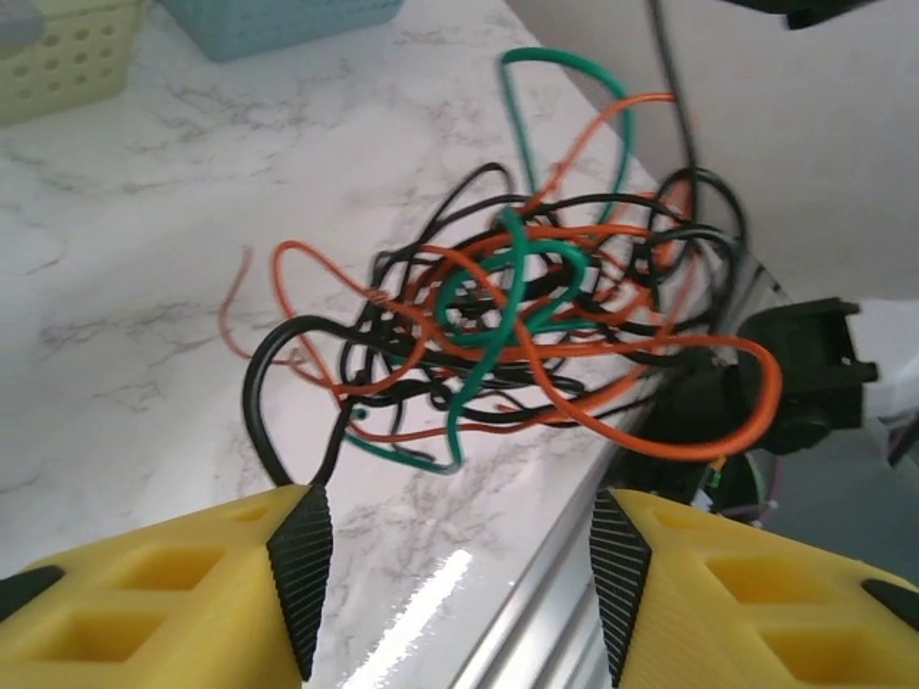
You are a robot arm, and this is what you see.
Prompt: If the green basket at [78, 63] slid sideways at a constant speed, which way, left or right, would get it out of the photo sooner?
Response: Left.

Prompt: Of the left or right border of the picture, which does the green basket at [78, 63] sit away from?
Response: Right.

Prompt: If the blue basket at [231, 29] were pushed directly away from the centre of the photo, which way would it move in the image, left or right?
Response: Left.

